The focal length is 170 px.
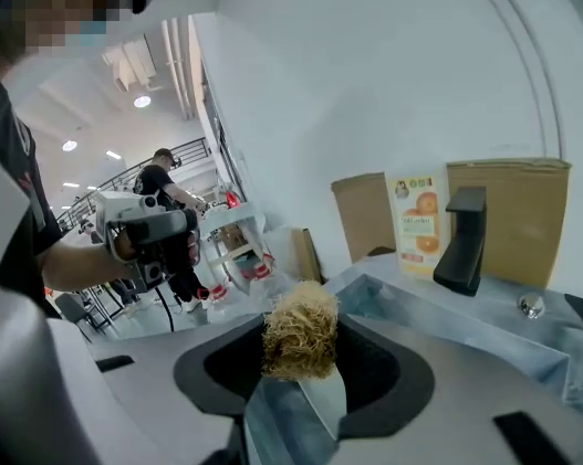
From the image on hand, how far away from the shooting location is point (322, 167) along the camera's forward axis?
2.007 ft

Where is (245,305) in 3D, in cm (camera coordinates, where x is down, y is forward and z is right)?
(35.3, 76.6, -22.9)

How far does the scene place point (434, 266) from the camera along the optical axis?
0.228 metres

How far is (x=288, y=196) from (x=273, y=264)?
435mm

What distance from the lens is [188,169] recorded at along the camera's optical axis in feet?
21.570

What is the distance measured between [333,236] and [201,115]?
7.480 meters

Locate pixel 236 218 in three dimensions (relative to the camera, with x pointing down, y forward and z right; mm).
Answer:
(-101, 1159, -391)

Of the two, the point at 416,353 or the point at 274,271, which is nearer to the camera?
the point at 416,353

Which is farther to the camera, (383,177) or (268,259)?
(268,259)

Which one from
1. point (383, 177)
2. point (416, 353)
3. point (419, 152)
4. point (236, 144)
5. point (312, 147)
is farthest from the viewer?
point (236, 144)

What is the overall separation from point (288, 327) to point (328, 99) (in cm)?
59.8

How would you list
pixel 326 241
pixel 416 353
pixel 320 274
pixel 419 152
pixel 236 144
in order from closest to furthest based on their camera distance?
1. pixel 416 353
2. pixel 419 152
3. pixel 326 241
4. pixel 320 274
5. pixel 236 144

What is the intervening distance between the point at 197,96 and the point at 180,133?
1.841 meters

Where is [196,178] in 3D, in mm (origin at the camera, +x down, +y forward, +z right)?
(-2345, 6682, -4164)

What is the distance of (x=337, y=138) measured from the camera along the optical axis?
1.567 ft

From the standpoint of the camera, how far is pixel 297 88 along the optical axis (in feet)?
1.733

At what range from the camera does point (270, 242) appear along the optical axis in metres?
1.154

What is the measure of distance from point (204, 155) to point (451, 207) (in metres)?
8.409

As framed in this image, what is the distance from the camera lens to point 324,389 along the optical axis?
25.0 centimetres

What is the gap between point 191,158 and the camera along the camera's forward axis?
6564 mm

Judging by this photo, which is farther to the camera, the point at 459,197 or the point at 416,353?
the point at 459,197

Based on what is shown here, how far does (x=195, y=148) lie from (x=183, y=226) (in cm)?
844.9

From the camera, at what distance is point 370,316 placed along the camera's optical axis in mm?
384
